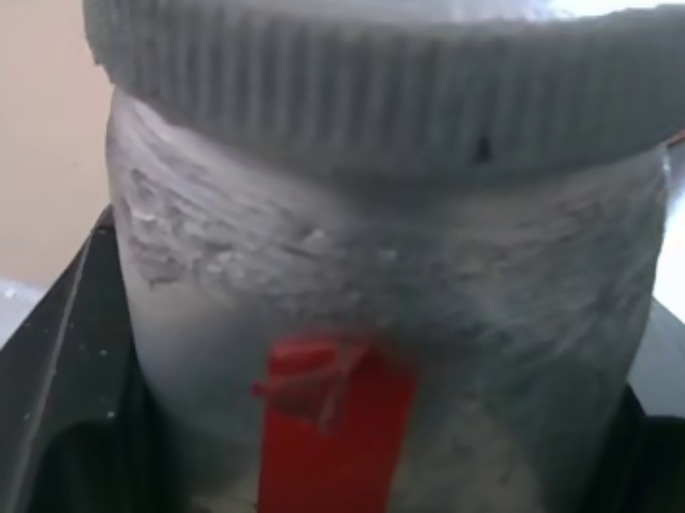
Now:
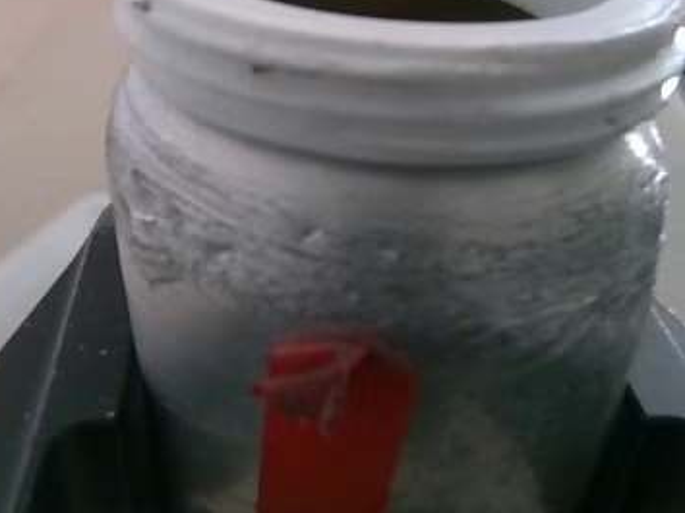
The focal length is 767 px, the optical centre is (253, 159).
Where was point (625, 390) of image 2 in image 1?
on the gripper
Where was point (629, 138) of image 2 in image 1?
on the gripper
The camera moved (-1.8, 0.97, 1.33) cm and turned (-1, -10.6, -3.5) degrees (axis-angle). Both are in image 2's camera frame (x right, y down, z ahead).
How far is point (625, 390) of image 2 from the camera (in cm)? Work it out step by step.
In image 1: it moves with the camera, so can't triangulate
Estimated depth: about 6.3 cm
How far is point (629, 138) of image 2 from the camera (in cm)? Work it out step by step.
In image 1: it moves with the camera, so can't triangulate
Estimated depth: about 5.7 cm
